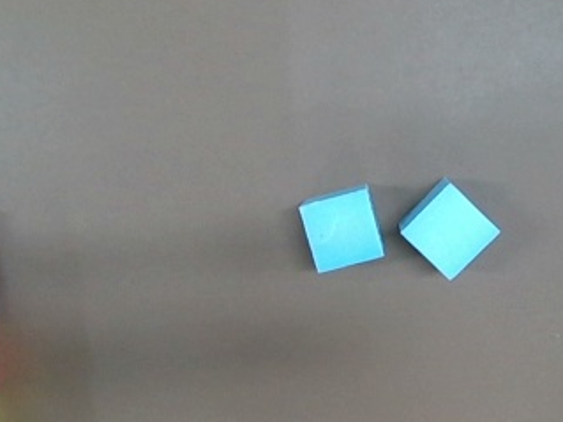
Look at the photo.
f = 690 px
> Is the light blue block seen at x=447, y=228 wider than 1.3 inches across?
Yes.
> Say right or left: which way should the light blue block seen at x=447, y=228 move to be centred horizontally in this photo?
Left.
